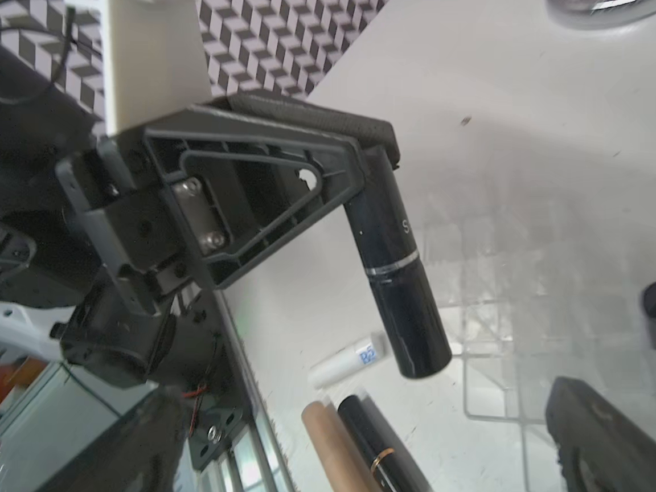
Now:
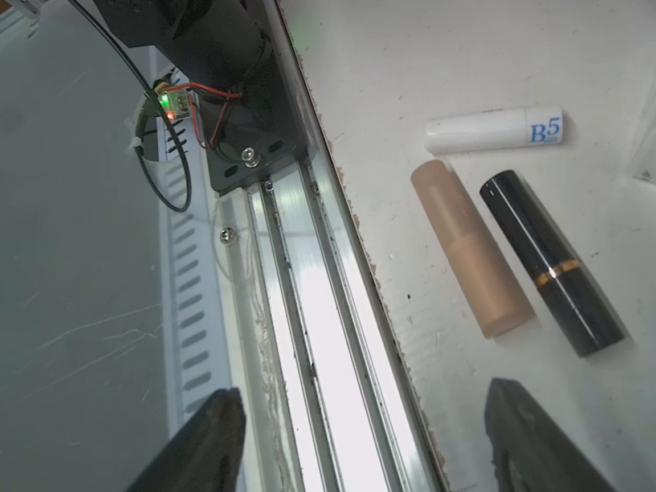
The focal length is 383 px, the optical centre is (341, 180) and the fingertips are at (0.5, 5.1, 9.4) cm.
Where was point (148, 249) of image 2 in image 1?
out of view
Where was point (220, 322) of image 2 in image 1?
out of view
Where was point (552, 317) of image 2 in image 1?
out of view
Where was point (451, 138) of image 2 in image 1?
[322, 377]
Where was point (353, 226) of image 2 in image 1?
[284, 464]
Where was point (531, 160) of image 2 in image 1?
[372, 372]
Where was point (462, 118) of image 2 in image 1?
[326, 361]
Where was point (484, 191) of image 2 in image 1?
[339, 413]
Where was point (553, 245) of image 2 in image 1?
[376, 440]
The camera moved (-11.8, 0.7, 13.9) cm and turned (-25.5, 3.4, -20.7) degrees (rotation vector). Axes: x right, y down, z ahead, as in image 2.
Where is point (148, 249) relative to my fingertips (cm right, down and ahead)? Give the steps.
Same point in image 1: out of view, so can't triangulate
Depth by eye ≈ 25.7 cm
Right of the camera ≈ -13.1 cm
Down from the camera ≈ 4.4 cm
Offset = (right, down, depth) - fingertips = (-13.1, 4.4, 25.7) - (0.5, 5.1, 9.4) = (-13.6, -0.7, 16.3) cm
Would the fingertips close on that exact spot? no
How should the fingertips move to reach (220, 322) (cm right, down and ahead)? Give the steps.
Same point in image 1: out of view, so can't triangulate
Depth by eye ≈ 21.8 cm
Right of the camera ≈ -7.0 cm
Down from the camera ≈ 7.6 cm
Offset = (right, down, depth) - fingertips = (-7.0, 7.6, 21.8) - (0.5, 5.1, 9.4) = (-7.5, 2.5, 12.4) cm
Would the fingertips close on that exact spot? no
